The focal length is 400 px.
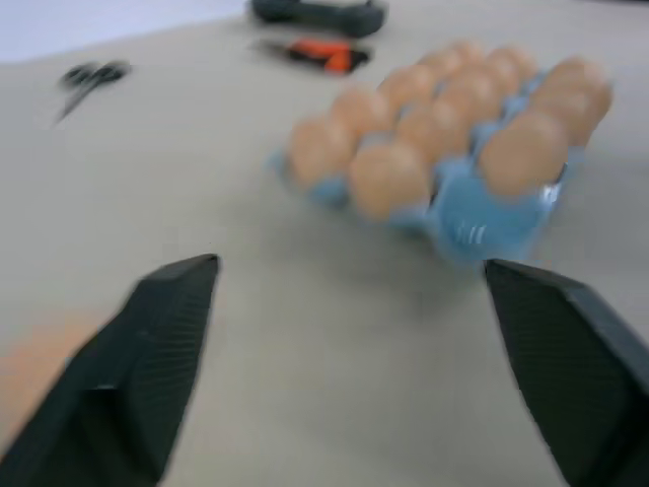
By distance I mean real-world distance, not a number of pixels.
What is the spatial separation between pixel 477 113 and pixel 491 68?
64 millimetres

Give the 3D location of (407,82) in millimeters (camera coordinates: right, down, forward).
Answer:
(54, -106, 260)

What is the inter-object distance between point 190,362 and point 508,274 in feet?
0.23

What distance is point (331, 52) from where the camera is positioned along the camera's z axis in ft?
1.51

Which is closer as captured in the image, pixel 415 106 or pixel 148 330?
pixel 148 330

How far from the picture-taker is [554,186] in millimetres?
198

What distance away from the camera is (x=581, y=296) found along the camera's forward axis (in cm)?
7.0

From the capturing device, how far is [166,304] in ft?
0.23

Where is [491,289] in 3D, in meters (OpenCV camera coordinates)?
(0.042, 0.011, 0.099)

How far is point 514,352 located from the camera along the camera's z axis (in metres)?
0.09

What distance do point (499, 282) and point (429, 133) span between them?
0.15 meters

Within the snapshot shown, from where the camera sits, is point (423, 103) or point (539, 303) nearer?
point (539, 303)

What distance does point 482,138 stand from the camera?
22.2cm

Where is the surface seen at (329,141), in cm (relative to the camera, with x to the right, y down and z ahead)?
(0.2, -5.7, 21.9)

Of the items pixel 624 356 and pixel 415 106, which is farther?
pixel 415 106

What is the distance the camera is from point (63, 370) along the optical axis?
60 mm

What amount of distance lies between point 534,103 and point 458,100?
1.72 inches

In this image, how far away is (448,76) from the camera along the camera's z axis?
0.912 feet

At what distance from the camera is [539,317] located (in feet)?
0.25

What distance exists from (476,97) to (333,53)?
0.26 metres

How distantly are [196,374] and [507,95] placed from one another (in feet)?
0.90
